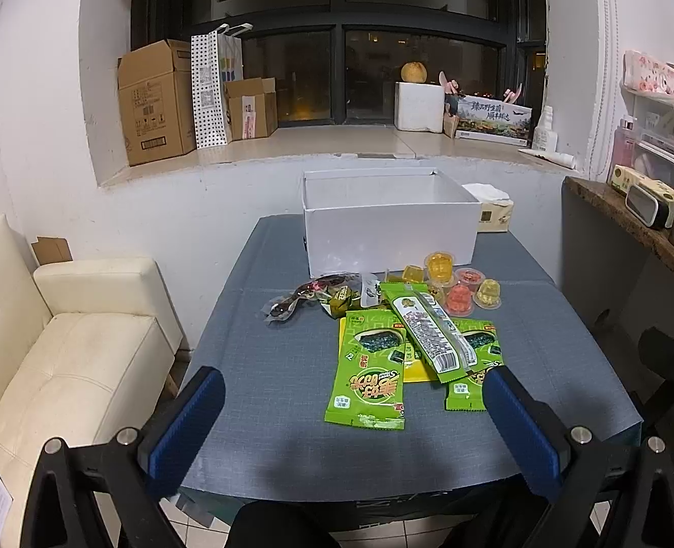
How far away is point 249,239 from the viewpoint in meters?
0.633

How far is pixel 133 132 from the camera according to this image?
792 millimetres

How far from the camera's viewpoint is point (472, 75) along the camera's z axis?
1.028 m

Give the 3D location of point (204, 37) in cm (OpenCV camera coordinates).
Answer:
(-42.3, -72.6, 69.7)

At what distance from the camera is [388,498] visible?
0.236m

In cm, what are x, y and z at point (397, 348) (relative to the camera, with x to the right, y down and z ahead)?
(6.6, 8.3, 33.3)

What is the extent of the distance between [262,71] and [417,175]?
34.32 inches

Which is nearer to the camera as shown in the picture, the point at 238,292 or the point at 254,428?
the point at 254,428

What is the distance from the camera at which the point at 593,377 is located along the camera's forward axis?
296 mm

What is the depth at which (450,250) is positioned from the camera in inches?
19.88

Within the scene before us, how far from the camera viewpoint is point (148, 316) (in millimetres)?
839

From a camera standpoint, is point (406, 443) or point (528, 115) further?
point (528, 115)

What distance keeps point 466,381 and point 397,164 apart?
556mm

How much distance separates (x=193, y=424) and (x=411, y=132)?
3.621ft

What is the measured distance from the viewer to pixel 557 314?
403 millimetres

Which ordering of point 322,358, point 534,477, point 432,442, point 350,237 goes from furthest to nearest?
point 350,237
point 322,358
point 432,442
point 534,477

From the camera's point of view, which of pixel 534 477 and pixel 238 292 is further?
pixel 238 292

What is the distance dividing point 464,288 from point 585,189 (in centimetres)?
56.7

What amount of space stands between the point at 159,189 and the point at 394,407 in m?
0.783

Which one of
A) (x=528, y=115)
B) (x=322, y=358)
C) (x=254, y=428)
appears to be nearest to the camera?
(x=254, y=428)

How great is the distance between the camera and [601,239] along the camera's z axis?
0.810 m

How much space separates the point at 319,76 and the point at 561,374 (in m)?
1.233

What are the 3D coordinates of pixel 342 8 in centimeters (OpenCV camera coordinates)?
(0.0, -100.0, 86.5)
